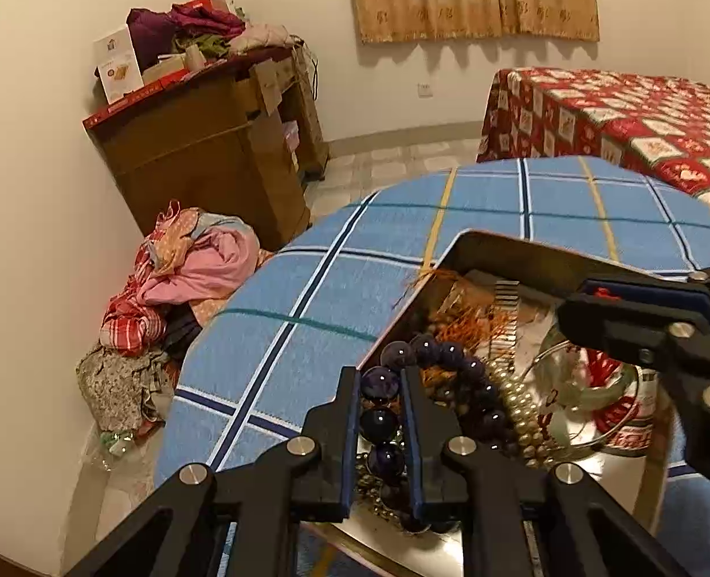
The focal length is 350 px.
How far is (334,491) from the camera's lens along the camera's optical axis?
68 mm

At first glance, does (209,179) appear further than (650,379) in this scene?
Yes

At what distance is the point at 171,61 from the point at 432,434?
4.283 ft

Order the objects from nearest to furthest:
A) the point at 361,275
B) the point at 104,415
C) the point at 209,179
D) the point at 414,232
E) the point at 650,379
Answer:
the point at 650,379
the point at 361,275
the point at 414,232
the point at 104,415
the point at 209,179

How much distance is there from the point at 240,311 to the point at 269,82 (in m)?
1.009

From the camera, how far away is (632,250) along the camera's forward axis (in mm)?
226

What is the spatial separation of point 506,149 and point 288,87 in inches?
39.62

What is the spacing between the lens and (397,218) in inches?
12.56

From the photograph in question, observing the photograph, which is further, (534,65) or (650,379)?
(534,65)

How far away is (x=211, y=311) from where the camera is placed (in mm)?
966

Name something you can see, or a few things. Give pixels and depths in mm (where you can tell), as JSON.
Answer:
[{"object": "wooden cabinet", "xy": [212, 149], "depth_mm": 977}, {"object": "red quilt", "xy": [688, 144]}, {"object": "metal tin", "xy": [510, 250], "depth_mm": 214}, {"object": "blue plaid table", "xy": [315, 293], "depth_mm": 263}]

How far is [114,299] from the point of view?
0.972 metres

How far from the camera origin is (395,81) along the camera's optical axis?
1825 millimetres

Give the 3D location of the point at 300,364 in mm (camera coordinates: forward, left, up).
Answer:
(216, 34, -47)

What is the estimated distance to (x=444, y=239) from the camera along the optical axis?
28.4cm

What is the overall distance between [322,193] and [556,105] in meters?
1.301

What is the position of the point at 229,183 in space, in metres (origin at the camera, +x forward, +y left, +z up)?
(1.058, 0.409, 0.337)

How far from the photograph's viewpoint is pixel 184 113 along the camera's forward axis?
890 millimetres
